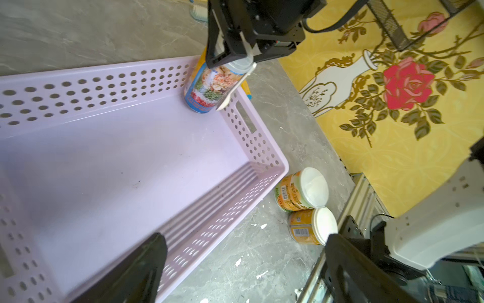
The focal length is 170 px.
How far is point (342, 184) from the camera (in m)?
0.54
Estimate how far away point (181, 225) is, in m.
0.27
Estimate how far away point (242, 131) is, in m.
0.36
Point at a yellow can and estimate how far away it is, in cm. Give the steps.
Location: (311, 224)
Edge pixels: (289, 231), (337, 224)
Span in pixels = √((337 − 289)² + (231 − 224)²) = 49 px
Real span ≈ 9.5 cm
Distance from the camera = focal length × real span / span in pixels = 170 × 9.5 / 49 = 33.0 cm
